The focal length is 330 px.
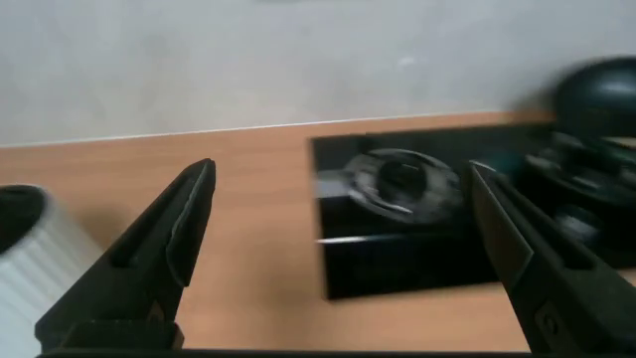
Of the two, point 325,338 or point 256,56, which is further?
point 256,56

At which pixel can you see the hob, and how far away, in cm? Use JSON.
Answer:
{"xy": [417, 229], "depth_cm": 54.2}

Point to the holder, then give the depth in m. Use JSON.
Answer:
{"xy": [28, 261], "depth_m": 0.341}

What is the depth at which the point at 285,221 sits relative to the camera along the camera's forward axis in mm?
577

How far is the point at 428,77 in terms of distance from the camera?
76.7 centimetres

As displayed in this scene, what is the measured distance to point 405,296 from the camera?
452 mm

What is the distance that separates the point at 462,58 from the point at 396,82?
157 millimetres

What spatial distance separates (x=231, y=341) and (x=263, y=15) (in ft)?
1.95

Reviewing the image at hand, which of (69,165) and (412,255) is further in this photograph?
(69,165)

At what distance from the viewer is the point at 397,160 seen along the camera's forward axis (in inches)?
25.80

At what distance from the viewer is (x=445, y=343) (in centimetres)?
40.3

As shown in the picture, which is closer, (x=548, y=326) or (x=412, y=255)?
(x=548, y=326)

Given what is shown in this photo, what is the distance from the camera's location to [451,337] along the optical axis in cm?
40.7

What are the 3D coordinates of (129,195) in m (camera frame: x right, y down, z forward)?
(-0.379, 0.033, 0.654)

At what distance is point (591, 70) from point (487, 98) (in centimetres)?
20.7

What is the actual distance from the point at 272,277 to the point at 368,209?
0.21m

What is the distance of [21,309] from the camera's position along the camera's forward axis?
34.1cm

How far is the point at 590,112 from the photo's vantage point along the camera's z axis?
2.156 ft

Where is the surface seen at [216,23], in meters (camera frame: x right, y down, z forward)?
(-0.207, -0.320, 0.663)
